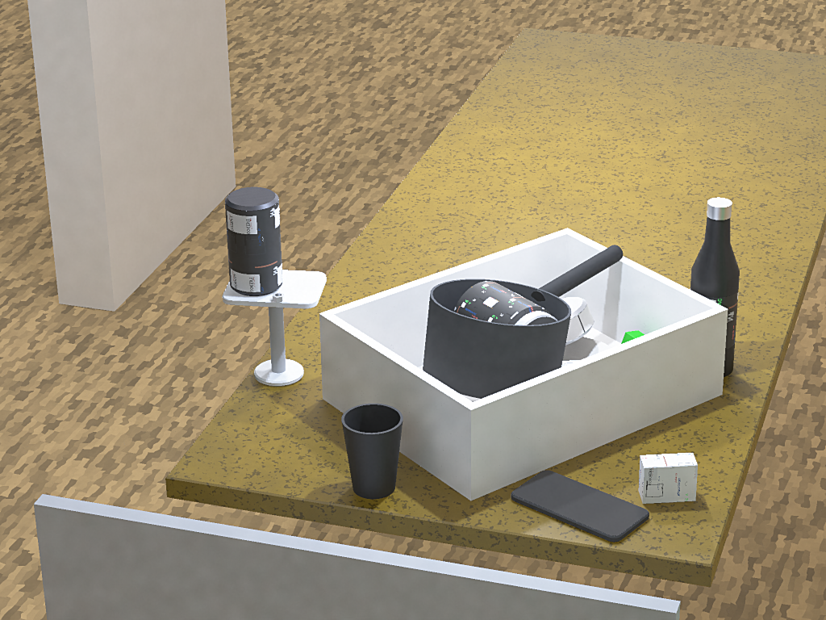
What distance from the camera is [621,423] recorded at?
8.013ft

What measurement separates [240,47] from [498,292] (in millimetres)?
4101

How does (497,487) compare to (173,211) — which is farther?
(173,211)

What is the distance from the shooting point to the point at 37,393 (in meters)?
4.44

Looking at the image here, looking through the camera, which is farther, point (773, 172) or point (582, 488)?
point (773, 172)

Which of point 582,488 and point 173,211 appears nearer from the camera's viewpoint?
point 582,488

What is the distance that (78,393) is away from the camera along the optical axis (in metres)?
4.44

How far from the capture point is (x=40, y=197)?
5385 mm

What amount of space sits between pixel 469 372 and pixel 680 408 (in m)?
0.30

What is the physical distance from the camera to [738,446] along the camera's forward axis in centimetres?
242.8

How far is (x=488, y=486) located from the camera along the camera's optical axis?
233.9 cm

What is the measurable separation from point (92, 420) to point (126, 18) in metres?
0.95

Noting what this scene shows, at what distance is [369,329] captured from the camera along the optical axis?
2.53 meters

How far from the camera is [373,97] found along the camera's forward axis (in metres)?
6.00

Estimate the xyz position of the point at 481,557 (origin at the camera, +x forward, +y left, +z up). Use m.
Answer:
(3.855, -0.129, -0.469)

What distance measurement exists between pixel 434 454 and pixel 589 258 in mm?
369

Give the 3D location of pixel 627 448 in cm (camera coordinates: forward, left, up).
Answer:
(242.8, -25.7, -16.5)

